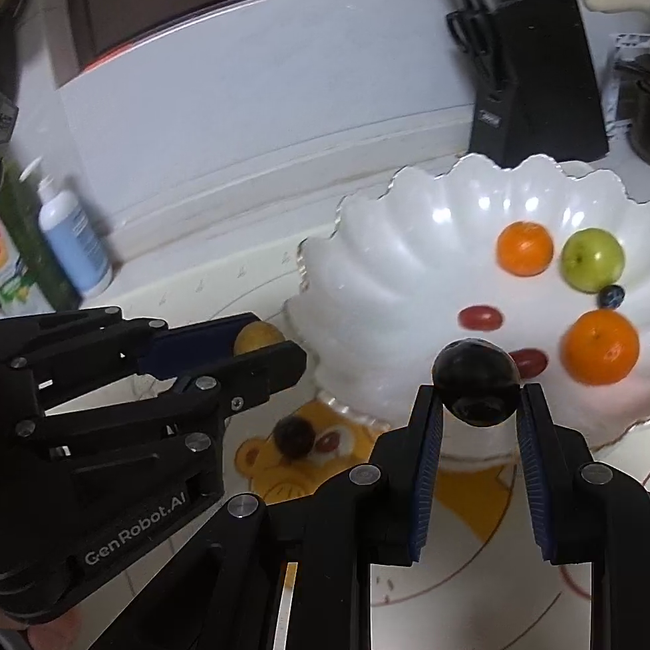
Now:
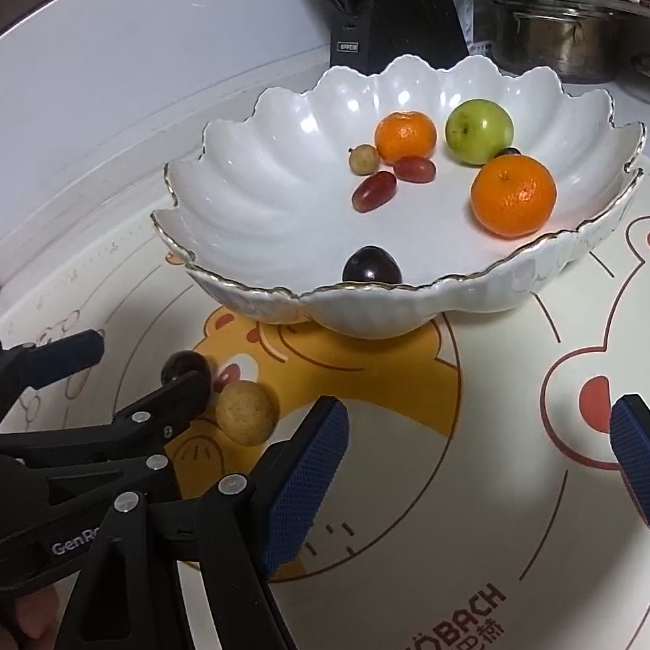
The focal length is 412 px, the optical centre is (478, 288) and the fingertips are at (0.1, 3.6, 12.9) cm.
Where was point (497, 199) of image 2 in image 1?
[584, 354]
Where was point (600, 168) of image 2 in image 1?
out of view
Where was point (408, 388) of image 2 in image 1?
[468, 494]
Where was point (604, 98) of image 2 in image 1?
out of view
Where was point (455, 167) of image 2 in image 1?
[564, 288]
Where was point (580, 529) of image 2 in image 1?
[551, 644]
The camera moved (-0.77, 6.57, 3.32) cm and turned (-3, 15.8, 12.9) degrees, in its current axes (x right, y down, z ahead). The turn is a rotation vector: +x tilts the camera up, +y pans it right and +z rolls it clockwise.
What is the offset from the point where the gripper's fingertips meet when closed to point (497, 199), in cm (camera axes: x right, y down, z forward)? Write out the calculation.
In image 1: (584, 354)
Lens distortion: small
Without the rotation = (584, 354) rotated by (3, -15.8, -12.9) degrees = (478, 318)
Shift in y = 318 - 199 = 119 px
Pixels from centre = 318 - 288 = 30 px
Depth = (focal length * move down - pixels from centre * move ahead) / shift = (412 * 6.57 - 30 * 3.32) / 119 = (2706.84 - 99.6) / 119 = 2607.24 / 119 = 21.9 cm
Right of the camera = (x - centre x) * depth / focal length = (497 - 478) * 21.9 / 412 = 1.0 cm
Down from the camera = (y - centre y) * depth / focal length = (199 - 288) * 21.9 / 412 = -4.7 cm
Offset = (right, down, depth) - fingertips = (1.0, -4.7, 21.9) - (0.1, 3.6, 12.9) = (0.9, -8.3, 9.0) cm
Between the fingers? no
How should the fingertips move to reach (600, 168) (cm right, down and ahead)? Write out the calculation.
In image 1: out of view, so can't triangulate
Depth: about 23.2 cm
Right of the camera: about 7.3 cm
Down from the camera: about -7.2 cm
Offset = (right, down, depth) - fingertips = (7.3, -7.2, 23.2) - (0.1, 3.6, 12.9) = (7.2, -10.8, 10.3) cm
Between the fingers? no
